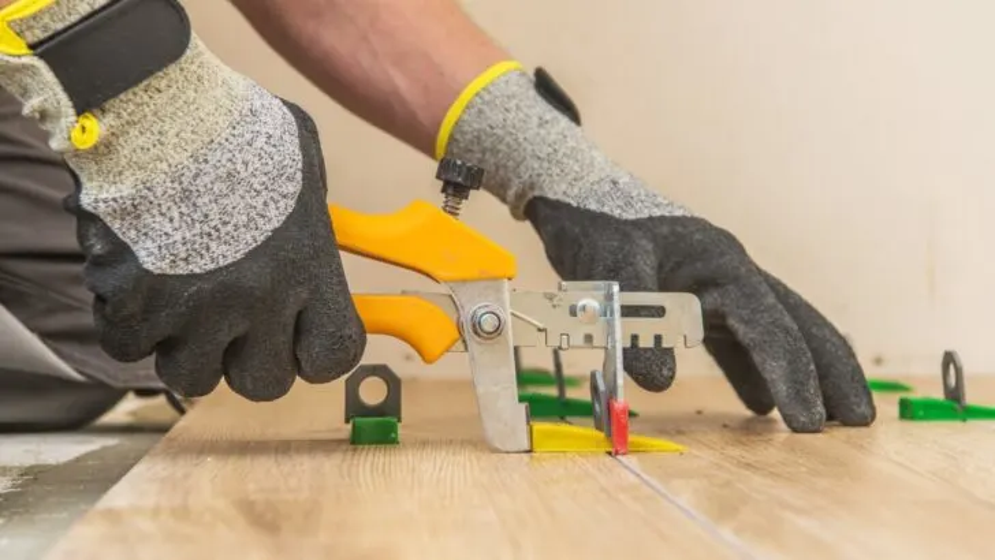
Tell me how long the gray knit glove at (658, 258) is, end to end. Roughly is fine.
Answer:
Around 10 inches.
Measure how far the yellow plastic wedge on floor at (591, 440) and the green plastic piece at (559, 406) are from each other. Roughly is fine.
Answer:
Around 6 inches.
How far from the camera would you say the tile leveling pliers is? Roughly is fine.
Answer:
Around 31 inches.
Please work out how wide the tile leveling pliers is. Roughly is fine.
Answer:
Around 3 inches.
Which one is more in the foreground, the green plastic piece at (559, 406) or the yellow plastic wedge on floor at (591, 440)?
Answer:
The yellow plastic wedge on floor.
